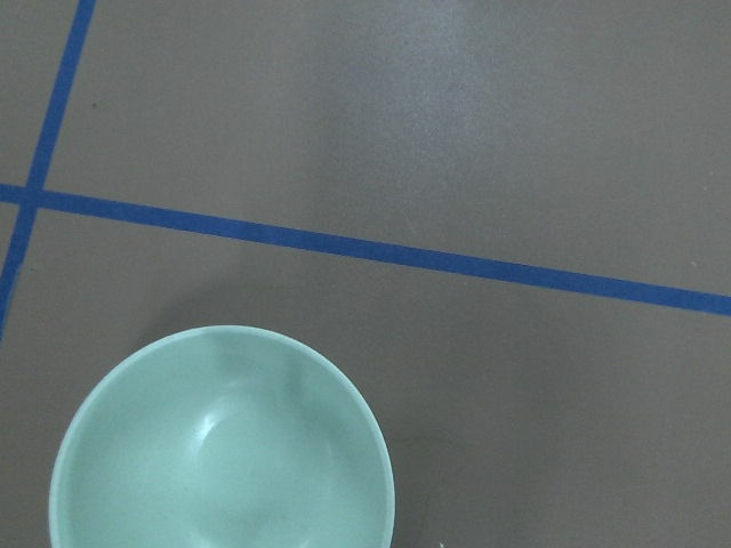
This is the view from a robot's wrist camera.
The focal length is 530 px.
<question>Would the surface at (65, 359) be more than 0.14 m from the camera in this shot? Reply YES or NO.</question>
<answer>YES</answer>
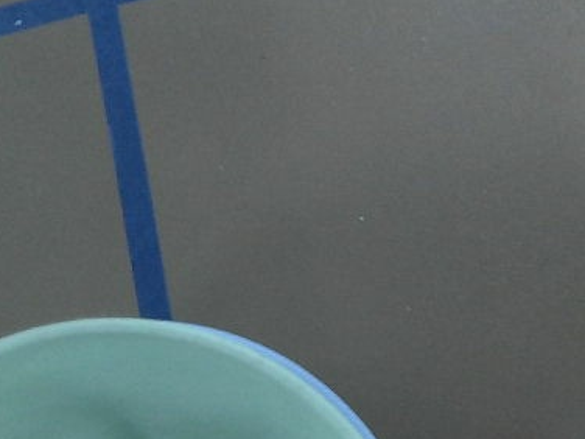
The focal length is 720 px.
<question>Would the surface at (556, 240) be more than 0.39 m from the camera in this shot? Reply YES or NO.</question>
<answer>NO</answer>
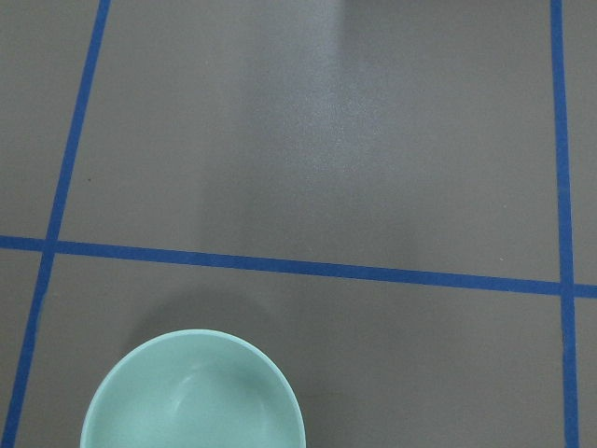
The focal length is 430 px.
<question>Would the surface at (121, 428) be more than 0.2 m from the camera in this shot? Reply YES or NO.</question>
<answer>YES</answer>
